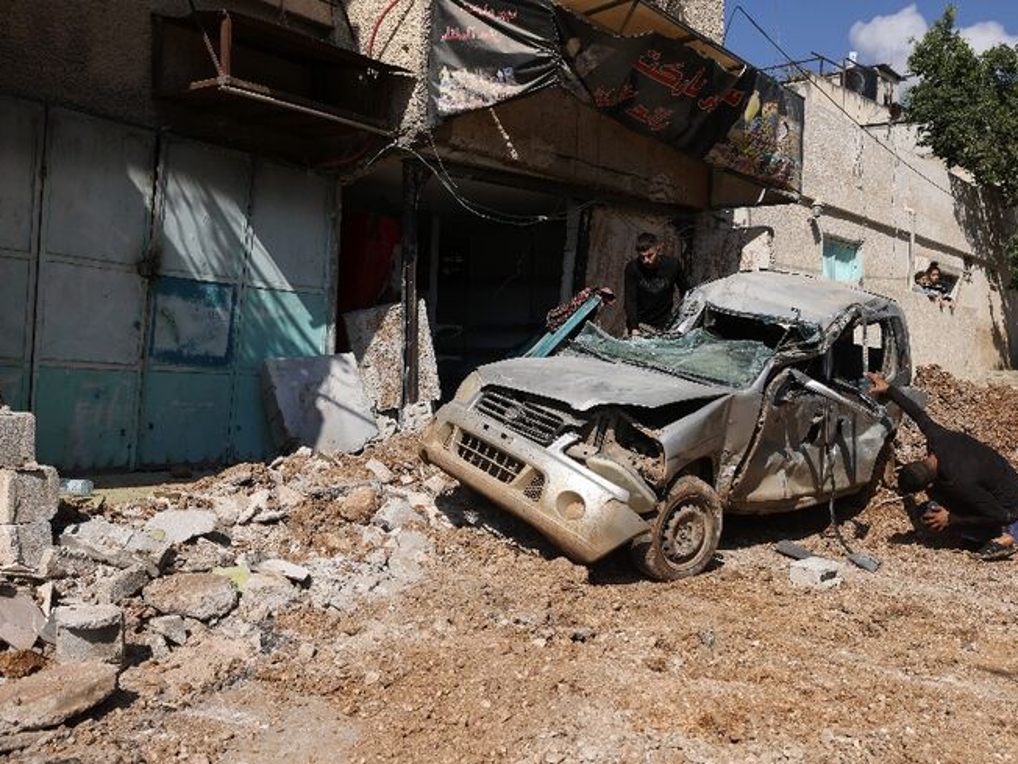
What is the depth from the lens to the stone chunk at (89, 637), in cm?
396.7
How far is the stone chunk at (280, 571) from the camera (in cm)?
522.9
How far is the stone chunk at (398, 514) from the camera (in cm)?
619.9
